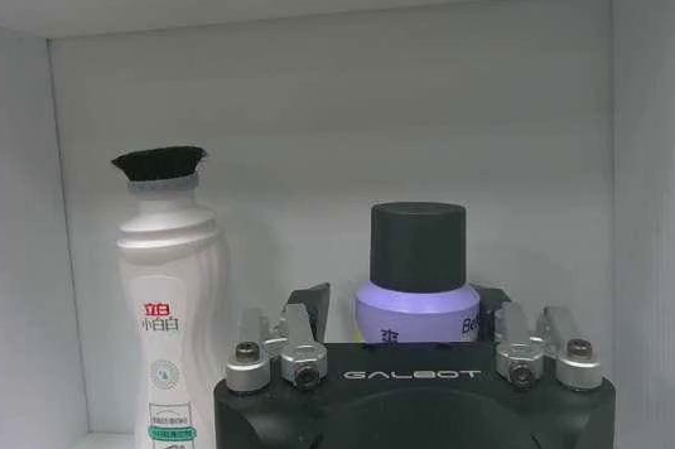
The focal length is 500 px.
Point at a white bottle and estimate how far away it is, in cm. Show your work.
Pixel: (173, 249)
Endpoints: (135, 319), (226, 311)
Apparent span = sqrt((226 - 135)**2 + (319 - 311)**2) = 91 px
Real span ~ 3.4 cm
Distance from the camera = focal length * real span / apparent span = 500 * 3.4 / 91 = 18.7 cm
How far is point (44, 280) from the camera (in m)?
0.24
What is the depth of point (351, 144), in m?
0.24
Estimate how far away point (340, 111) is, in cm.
23.8
